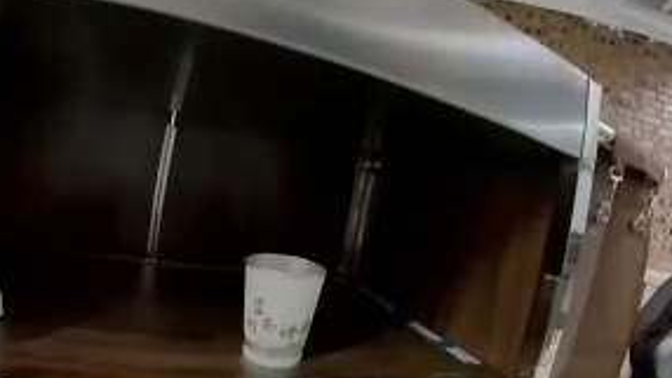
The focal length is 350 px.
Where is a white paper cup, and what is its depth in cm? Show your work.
Pixel: (280, 311)
Endpoints: (242, 309), (312, 313)
Apparent span = √((312 − 242)² + (313 − 309)²) = 70 px
Real span ≈ 5.9 cm
Depth = focal length × real span ÷ apparent span = 350 × 5.9 ÷ 70 = 29.5 cm
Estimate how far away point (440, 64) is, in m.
0.201
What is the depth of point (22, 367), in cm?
18.6
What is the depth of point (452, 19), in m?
0.200
